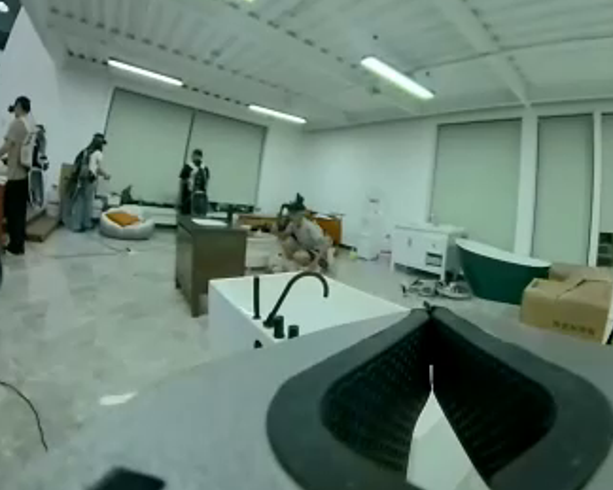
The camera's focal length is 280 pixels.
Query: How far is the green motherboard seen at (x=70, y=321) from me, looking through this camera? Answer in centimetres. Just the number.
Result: Green motherboard not visible.
Query: Do you have the bathtub in sight?
Result: Yes.
